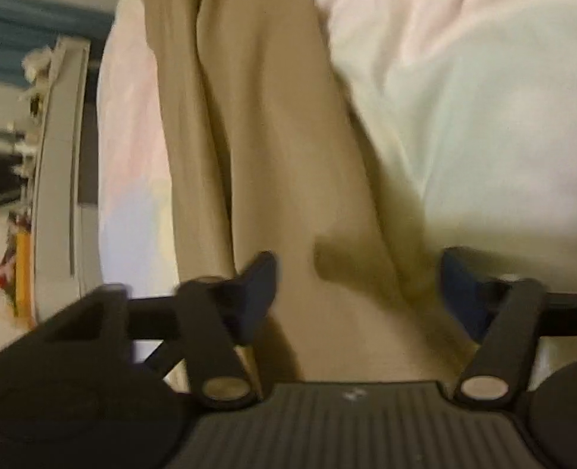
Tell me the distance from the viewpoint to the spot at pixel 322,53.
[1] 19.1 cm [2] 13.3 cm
[1]
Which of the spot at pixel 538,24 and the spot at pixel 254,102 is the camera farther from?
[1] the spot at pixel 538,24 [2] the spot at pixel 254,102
[2]
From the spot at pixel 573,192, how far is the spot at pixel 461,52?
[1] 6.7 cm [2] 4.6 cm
[1]
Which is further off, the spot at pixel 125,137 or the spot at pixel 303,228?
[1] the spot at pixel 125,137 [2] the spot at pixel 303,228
[1]
